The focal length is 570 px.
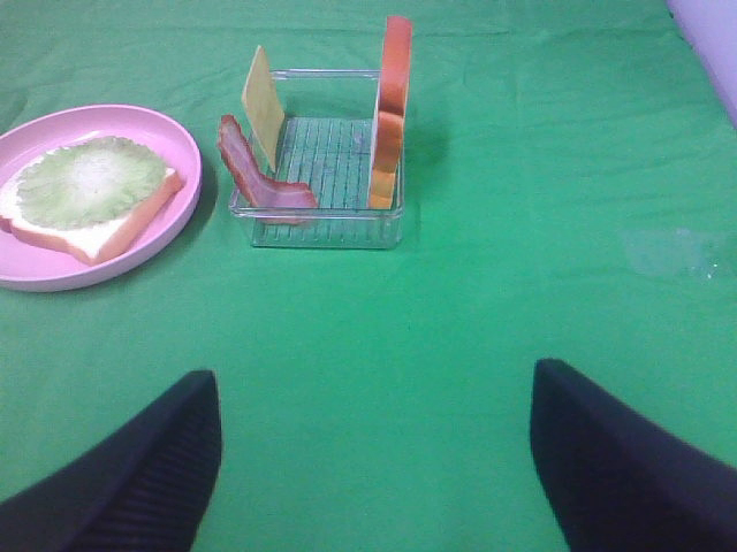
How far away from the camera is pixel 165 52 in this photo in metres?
0.67

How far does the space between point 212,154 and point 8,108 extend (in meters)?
0.24

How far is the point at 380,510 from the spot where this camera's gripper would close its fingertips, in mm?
248

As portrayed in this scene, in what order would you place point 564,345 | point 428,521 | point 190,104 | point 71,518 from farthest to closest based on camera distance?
point 190,104, point 564,345, point 428,521, point 71,518

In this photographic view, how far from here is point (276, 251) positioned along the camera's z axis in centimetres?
47.0

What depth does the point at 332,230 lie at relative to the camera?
45.6 centimetres

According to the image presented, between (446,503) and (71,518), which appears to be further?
(446,503)

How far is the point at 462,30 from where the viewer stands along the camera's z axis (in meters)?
0.69

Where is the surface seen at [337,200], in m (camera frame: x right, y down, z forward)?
(-0.027, -0.049, 0.507)

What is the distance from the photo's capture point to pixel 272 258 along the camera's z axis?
46.6cm

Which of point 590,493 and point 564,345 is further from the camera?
point 564,345

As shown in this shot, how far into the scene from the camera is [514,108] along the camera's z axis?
590 mm

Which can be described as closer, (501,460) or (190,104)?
(501,460)

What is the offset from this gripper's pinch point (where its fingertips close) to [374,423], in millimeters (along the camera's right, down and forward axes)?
(4, 77, 252)

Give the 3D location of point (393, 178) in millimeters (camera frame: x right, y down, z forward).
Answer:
(20, -63, 472)

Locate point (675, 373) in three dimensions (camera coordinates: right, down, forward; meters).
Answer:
(0.207, 0.079, 0.392)

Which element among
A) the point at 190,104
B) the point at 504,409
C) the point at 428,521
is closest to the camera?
the point at 428,521

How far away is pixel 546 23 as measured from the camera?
699 mm

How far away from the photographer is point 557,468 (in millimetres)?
107

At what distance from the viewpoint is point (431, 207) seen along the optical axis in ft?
1.64

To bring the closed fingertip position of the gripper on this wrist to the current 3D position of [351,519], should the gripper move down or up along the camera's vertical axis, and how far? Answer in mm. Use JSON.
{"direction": "down", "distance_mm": 122}

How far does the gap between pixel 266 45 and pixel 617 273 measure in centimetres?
46.5

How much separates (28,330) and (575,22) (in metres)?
0.66

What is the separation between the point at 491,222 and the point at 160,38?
0.47 meters

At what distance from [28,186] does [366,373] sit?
1.075 feet

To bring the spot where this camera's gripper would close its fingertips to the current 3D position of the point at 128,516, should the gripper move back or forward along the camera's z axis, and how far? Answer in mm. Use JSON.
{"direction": "back", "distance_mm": 44}

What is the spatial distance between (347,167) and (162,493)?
462 millimetres
